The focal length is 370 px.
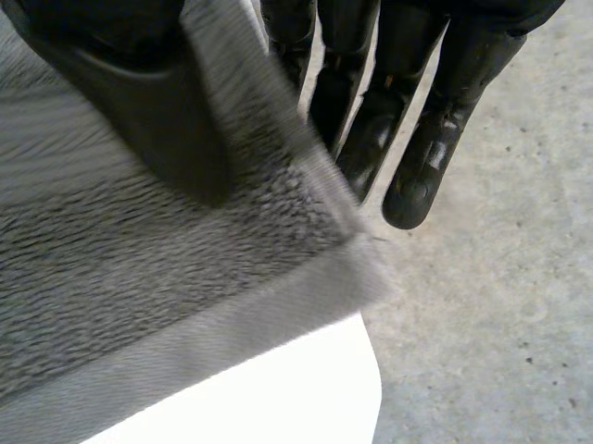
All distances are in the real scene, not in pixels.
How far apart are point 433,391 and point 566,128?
41.0 cm

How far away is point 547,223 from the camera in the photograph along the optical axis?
1.520ft

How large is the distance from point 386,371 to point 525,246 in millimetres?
277

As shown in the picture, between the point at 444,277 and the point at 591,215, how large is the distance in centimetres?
19.1

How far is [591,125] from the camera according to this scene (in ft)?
1.41

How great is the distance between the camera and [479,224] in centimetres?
49.2

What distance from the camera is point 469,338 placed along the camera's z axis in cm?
52.2

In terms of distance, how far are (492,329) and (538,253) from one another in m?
0.12

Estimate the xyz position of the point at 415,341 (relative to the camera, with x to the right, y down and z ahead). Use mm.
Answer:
(185, 187, 552)

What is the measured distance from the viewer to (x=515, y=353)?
1.651 ft

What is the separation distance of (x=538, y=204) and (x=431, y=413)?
34.9 cm

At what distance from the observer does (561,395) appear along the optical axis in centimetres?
49.0

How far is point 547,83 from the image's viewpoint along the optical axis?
17.28 inches

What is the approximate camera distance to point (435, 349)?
543 millimetres

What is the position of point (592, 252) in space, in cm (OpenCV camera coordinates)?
(37.4, 4.1, 45.1)

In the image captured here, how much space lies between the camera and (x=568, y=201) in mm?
451

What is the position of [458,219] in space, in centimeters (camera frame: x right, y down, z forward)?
(22.7, 0.1, 50.1)

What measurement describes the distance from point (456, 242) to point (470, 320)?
4.54 inches
